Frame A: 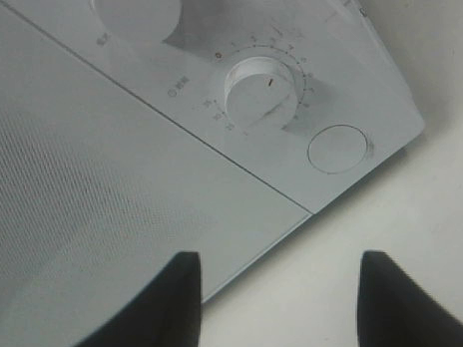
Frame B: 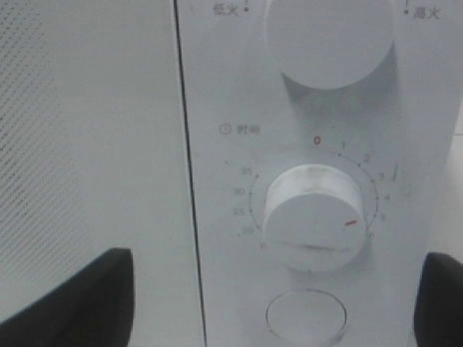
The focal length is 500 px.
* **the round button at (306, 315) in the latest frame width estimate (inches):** 1.4
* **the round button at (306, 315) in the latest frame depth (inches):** 8.6
